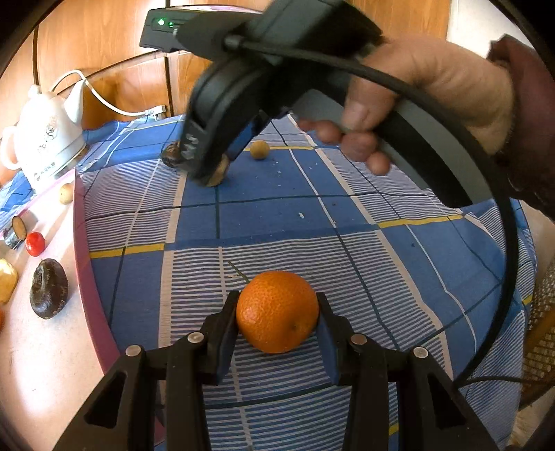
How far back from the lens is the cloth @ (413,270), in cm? In this image, the depth of the cloth @ (413,270) is roughly 14.8cm.
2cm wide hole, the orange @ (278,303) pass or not No.
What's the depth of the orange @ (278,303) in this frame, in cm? The camera sees the orange @ (278,303) at a depth of 9.0cm.
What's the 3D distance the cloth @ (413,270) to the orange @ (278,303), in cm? The cloth @ (413,270) and the orange @ (278,303) sit about 12.6cm from each other.
